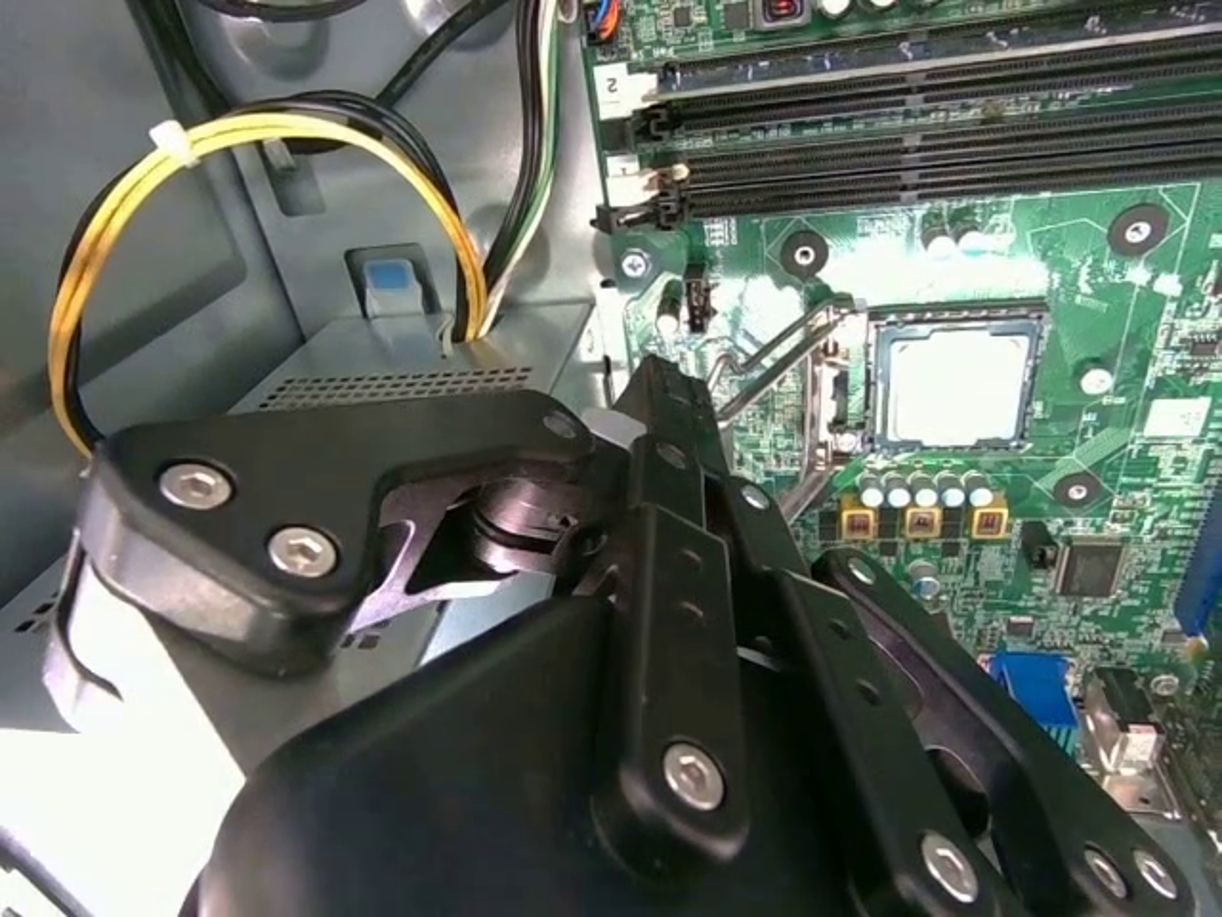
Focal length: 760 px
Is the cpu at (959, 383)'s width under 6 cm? Yes.
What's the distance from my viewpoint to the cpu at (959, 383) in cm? 19.8 cm.
